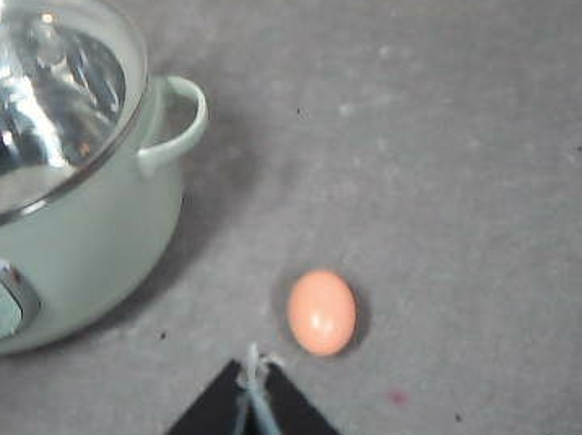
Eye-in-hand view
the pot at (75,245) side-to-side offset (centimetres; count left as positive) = 10.4
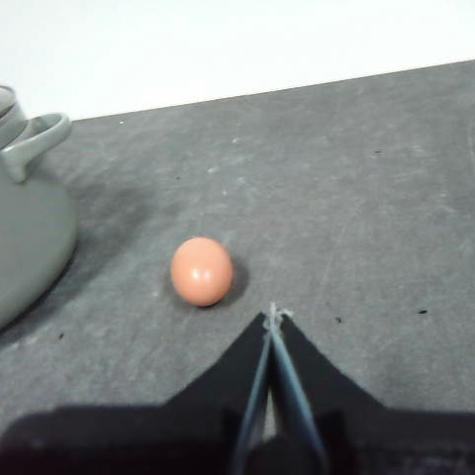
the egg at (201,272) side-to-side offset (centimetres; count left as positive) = 4.9
